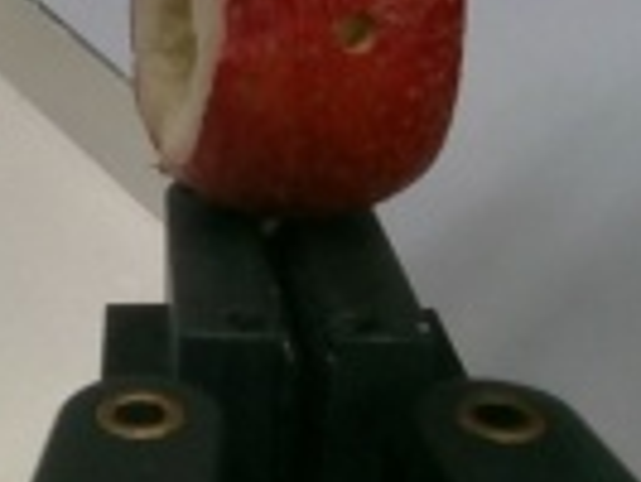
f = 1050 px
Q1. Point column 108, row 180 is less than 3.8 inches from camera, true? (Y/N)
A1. N.

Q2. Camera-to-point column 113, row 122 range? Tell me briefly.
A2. Depth: 7.9 inches.

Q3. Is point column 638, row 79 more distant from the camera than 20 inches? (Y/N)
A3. N.

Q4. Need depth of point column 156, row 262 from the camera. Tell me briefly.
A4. About 7.7 inches.

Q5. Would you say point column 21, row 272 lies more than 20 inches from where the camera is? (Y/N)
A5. N.

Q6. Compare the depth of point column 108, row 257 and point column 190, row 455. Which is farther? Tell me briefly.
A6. The farther one is point column 108, row 257.

